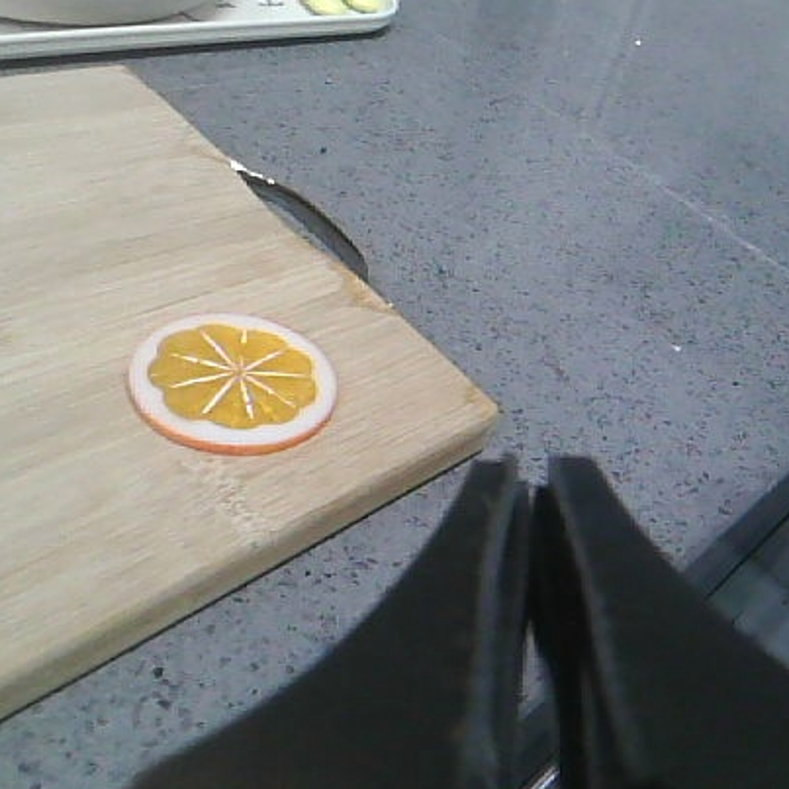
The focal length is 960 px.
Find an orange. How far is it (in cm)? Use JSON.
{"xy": [226, 382], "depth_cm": 28.1}
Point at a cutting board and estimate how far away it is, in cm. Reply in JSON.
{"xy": [73, 220], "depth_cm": 32.3}
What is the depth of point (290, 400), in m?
0.284
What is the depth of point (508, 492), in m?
0.113
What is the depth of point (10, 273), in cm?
29.6
